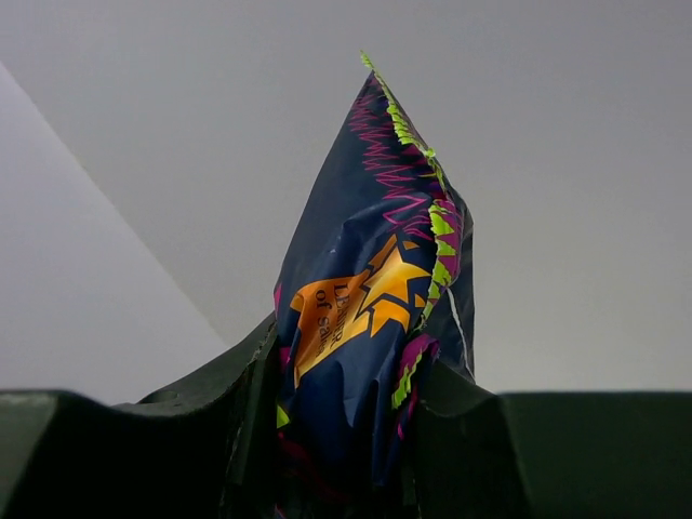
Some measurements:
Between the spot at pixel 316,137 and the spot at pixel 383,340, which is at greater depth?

spot at pixel 316,137

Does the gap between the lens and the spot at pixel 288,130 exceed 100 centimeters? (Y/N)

N

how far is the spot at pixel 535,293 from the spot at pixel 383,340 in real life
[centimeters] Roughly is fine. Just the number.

39

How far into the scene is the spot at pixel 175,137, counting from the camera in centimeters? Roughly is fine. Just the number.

49

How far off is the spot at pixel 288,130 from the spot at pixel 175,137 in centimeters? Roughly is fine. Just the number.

14

